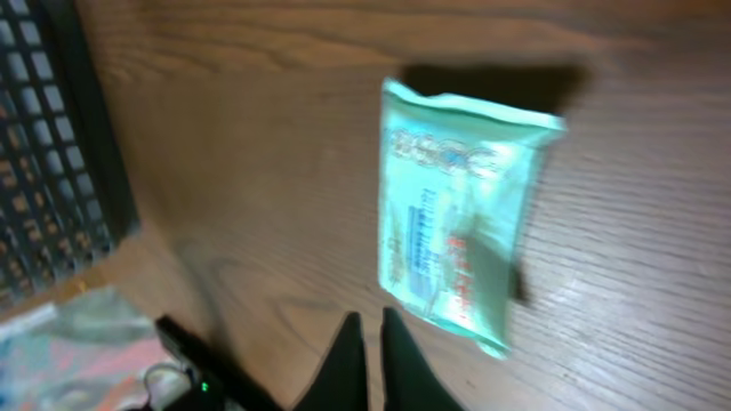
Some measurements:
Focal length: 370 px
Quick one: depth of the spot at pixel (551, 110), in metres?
0.151 metres
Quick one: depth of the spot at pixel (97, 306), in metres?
0.901 metres
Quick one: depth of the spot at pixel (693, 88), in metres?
0.122 metres
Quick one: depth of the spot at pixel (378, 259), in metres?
0.247 metres
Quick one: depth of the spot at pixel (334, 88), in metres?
0.221 metres
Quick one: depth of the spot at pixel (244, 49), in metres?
0.262 metres
